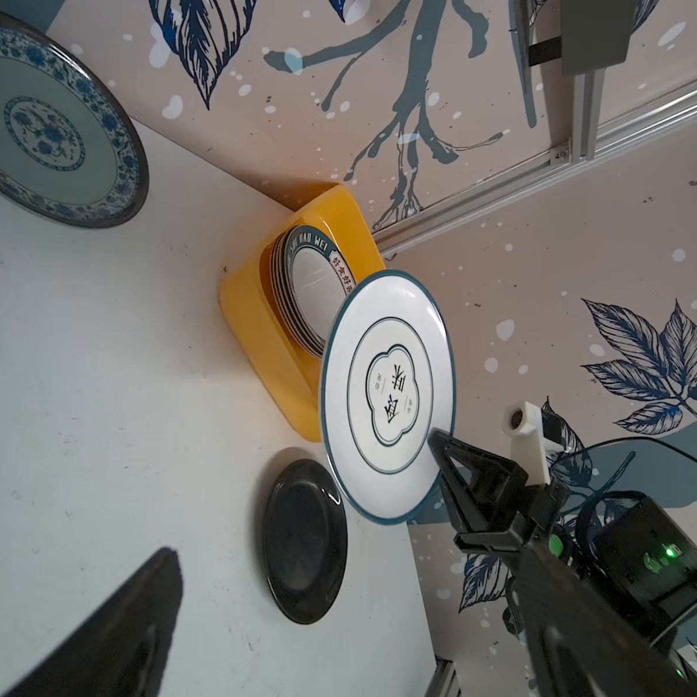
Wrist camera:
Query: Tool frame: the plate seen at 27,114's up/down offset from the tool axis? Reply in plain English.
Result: In the wrist camera image, the vertical offset of the plate seen at 27,114 from the gripper's pointing line is 3.8 in up.
